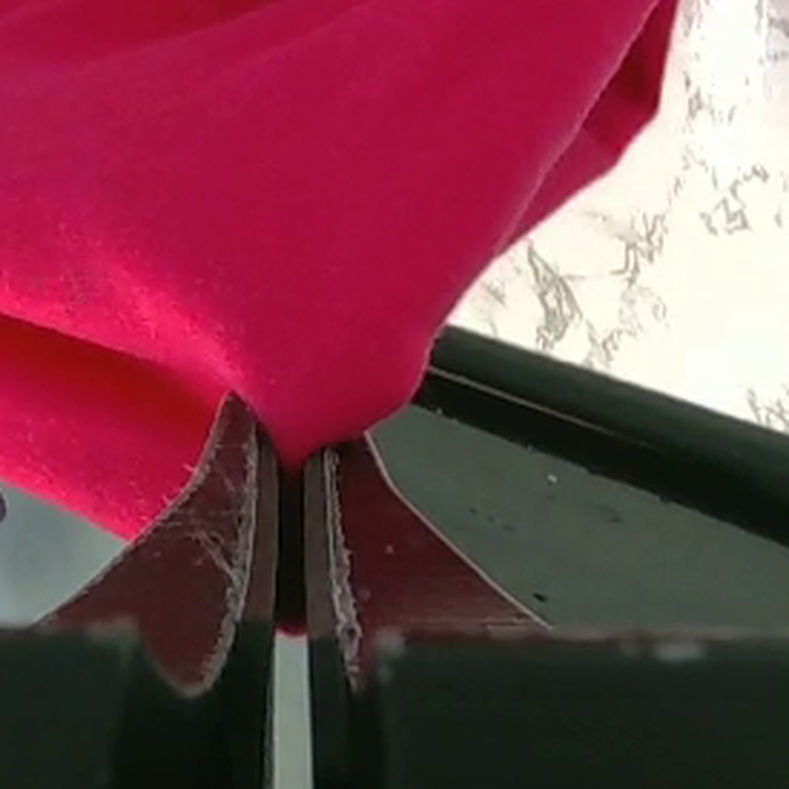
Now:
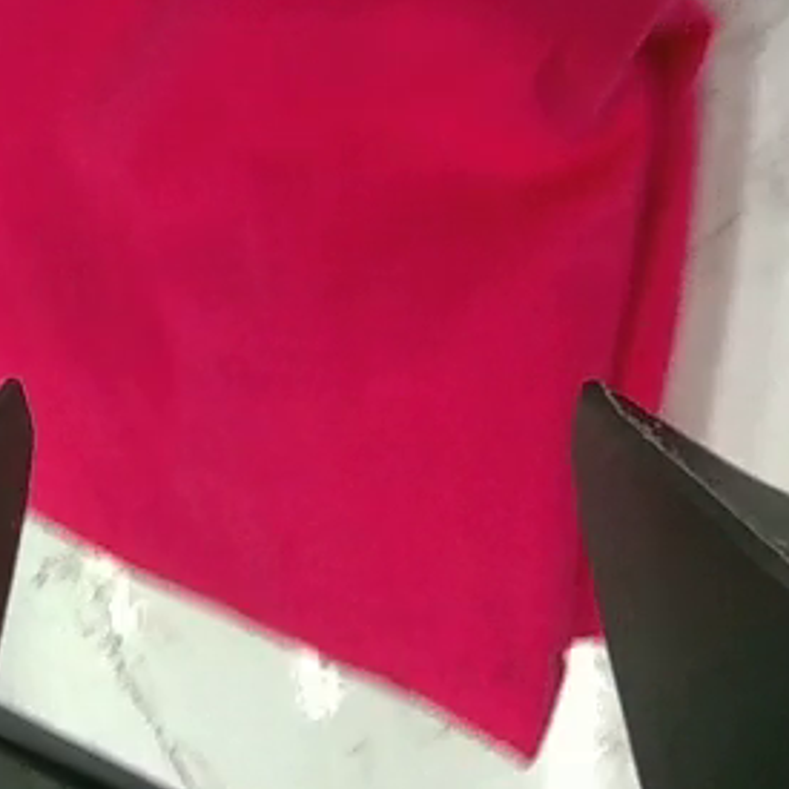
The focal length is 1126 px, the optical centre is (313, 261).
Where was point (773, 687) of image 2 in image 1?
on the gripper
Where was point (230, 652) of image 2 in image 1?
out of view
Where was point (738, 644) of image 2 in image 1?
on the gripper
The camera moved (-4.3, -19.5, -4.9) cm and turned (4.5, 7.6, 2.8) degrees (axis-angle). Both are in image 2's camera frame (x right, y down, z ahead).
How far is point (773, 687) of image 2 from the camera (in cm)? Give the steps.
In image 1: it moves with the camera, so can't triangulate
Depth ~ 8.4 cm
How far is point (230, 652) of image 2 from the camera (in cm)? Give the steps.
In image 1: out of view, so can't triangulate
Depth ~ 40.4 cm
